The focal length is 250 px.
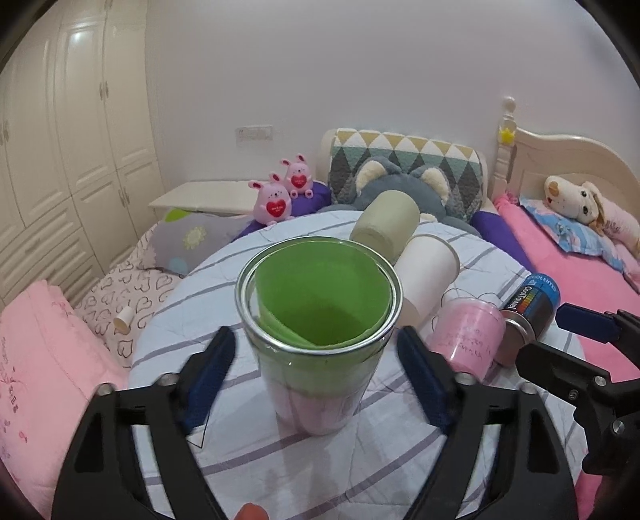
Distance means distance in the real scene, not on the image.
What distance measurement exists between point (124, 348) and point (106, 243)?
1.090m

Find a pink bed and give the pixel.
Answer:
(579, 260)

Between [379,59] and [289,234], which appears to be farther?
[379,59]

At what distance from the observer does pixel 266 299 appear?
0.115 metres

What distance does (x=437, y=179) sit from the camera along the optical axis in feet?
2.682

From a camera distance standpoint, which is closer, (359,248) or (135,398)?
(135,398)

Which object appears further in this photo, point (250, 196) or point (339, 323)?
point (250, 196)

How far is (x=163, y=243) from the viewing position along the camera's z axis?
102.1 cm

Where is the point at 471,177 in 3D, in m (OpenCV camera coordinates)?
(0.658, -0.358, 0.837)

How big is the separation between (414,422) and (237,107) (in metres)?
1.543

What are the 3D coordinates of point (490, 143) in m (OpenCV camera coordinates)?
(0.842, -0.575, 0.857)

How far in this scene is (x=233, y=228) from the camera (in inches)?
38.53

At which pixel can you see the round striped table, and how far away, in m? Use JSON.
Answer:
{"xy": [288, 464], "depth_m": 0.134}

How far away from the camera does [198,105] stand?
3.980ft

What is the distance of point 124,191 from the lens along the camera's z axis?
4.414 ft

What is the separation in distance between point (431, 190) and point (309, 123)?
0.714 meters

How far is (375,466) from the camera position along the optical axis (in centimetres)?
13.0

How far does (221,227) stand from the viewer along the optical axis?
999mm

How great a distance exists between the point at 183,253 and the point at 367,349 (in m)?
1.077
